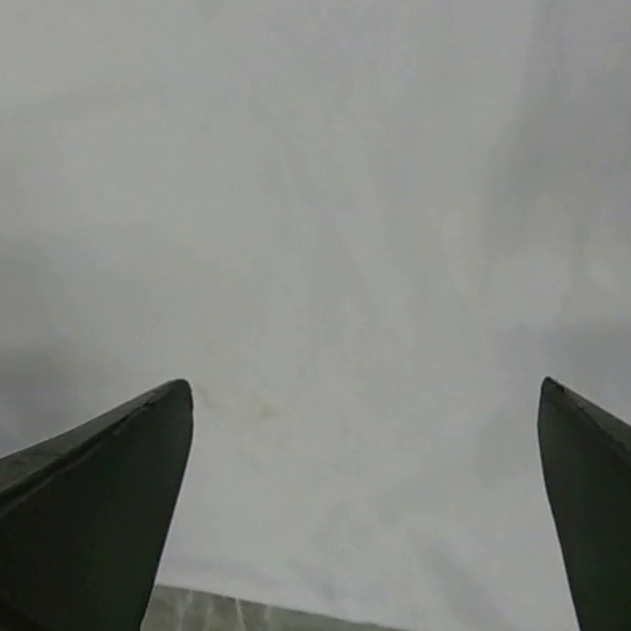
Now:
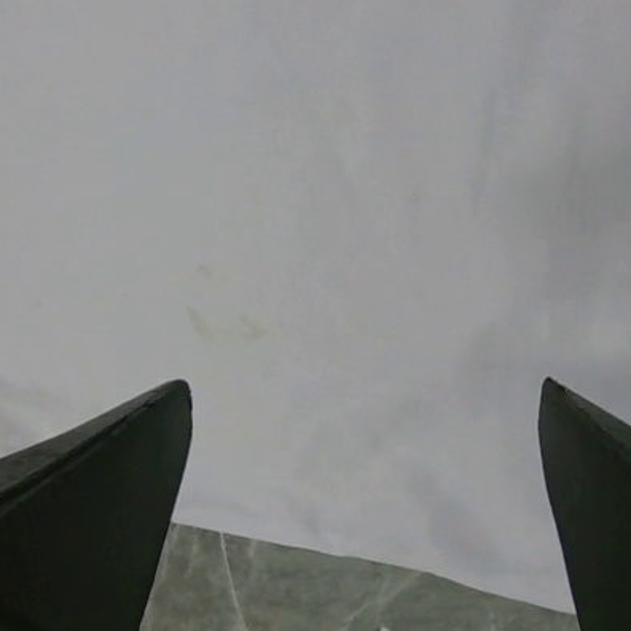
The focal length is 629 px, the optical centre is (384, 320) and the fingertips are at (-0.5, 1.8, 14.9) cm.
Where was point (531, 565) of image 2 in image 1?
out of view
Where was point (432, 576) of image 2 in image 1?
out of view
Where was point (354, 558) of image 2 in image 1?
[370, 624]
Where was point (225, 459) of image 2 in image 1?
[239, 530]
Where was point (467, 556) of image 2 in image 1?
[480, 624]
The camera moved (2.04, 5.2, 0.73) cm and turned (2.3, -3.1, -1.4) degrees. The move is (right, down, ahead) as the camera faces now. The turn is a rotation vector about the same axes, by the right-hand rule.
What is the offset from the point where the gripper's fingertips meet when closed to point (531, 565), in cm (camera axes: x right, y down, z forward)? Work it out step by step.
In image 1: out of view, so can't triangulate
Depth ≈ 27.1 cm
Right of the camera ≈ 6.4 cm
Down from the camera ≈ 10.7 cm
Offset = (right, down, depth) − fingertips = (6.4, 10.7, 27.1) − (-0.5, 1.8, 14.9) = (6.9, 8.9, 12.2) cm
Between the fingers? no
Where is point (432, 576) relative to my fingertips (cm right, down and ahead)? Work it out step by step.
In image 1: out of view, so can't triangulate
Depth ≈ 29.2 cm
Right of the camera = (x − centre x) × depth / focal length = (432 − 384) × 29.2 / 629 = 2.2 cm
Down from the camera = (y − centre y) × depth / focal length = (576 − 320) × 29.2 / 629 = 11.9 cm
Offset = (right, down, depth) − fingertips = (2.2, 11.9, 29.2) − (-0.5, 1.8, 14.9) = (2.7, 10.1, 14.3) cm
Between the fingers? no
